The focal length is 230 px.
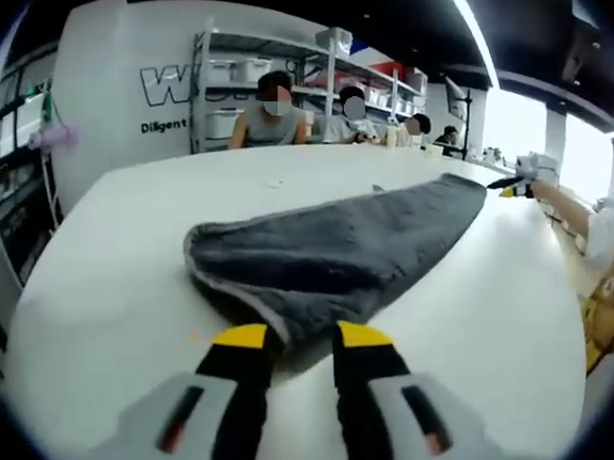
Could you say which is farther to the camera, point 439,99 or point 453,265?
point 439,99

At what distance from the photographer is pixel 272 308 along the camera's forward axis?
112 millimetres

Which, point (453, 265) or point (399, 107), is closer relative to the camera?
point (453, 265)

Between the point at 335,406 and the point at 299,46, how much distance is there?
2.802 meters

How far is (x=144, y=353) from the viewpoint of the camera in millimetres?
108

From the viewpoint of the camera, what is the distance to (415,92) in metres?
3.717

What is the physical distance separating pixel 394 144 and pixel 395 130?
10.9cm

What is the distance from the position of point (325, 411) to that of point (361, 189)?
1.368 feet

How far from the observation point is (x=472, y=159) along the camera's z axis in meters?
2.793

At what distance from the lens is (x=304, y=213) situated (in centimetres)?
26.6

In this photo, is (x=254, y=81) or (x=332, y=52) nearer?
(x=254, y=81)

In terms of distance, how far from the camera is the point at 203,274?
0.158 meters

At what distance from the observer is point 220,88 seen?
175.6 centimetres

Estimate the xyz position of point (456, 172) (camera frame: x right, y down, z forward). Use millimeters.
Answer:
(678, -257, 838)

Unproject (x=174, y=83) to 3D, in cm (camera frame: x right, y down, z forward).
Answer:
(-140.7, -151.1, 169.1)

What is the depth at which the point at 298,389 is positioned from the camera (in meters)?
0.106

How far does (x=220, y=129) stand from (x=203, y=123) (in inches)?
8.27
